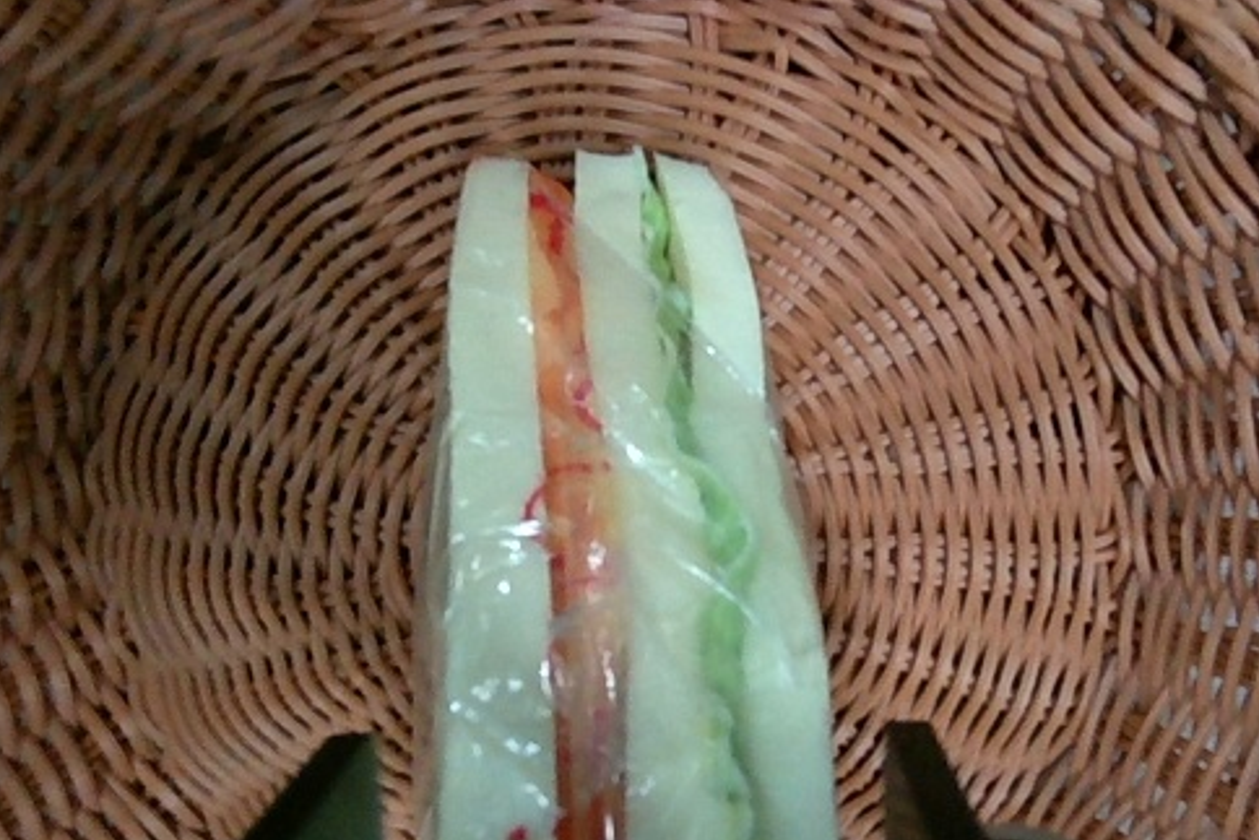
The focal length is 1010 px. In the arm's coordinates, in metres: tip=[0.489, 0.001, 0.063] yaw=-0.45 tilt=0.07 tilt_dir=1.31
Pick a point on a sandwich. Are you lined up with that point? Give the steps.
Sandwich: at (625, 638)
Going straight down, the gripper lands at: (691, 739)
Offset right in the image ≈ -0.004 m
Offset up in the image ≈ 0.029 m
Image right, in the arm's axes = (cos(yaw), sin(yaw)) = (cos(-0.45), sin(-0.45)) = (0.900, -0.435)
Image up, in the arm's axes = (-sin(yaw), cos(yaw)) = (0.435, 0.900)
Move = offset right * image right + offset up * image up = -0.004 * (0.900, -0.435) + 0.029 * (0.435, 0.900) = (0.009, 0.028) m
New position = tip + move = (0.489, 0.001) + (0.009, 0.028) = (0.498, 0.029) m
Distance to move = sqrt(0.009^2 + 0.028^2) = 0.029 m
Lined up (within 0.02 m)? 0.029 >= 0.02, so no
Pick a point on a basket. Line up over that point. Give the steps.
Basket: at (1099, 352)
Going straight down, the gripper lands at: (691, 739)
Offset right in the image ≈ 0.080 m
Offset up in the image ≈ 0.061 m
Image right, in the arm's axes = (cos(yaw), sin(yaw)) = (cos(-0.45), sin(-0.45)) = (0.900, -0.435)
Image up, in the arm's axes = (-sin(yaw), cos(yaw)) = (0.435, 0.900)
Move = offset right * image right + offset up * image up = 0.080 * (0.900, -0.435) + 0.061 * (0.435, 0.900) = (0.099, 0.020) m
New position = tip + move = (0.489, 0.001) + (0.099, 0.020) = (0.588, 0.021) m
Distance to move = sqrt(0.099^2 + 0.020^2) = 0.101 m
Lined up to begin with (within 0.02 m)? 0.101 >= 0.02, so no
